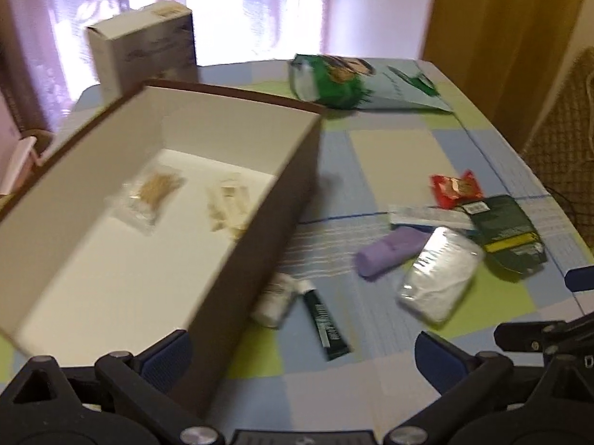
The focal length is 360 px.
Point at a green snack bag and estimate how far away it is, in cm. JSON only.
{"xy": [342, 83], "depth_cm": 52.1}
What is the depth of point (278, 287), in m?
0.33
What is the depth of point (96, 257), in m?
0.36
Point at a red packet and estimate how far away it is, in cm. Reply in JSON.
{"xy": [451, 191], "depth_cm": 43.4}
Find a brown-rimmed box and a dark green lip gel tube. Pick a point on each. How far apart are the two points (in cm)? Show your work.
Brown-rimmed box: pixel (70, 282), depth ≈ 34.1 cm
Dark green lip gel tube: pixel (334, 345), depth ≈ 31.8 cm
Gap in the image plane ≈ 29.6 cm
Depth gap = 34.1 − 31.8 = 2.3 cm
Straight-line distance = √(gap in the image plane² + depth gap²) = √(29.6² + 2.3²) = 29.7 cm
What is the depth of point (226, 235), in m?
0.40
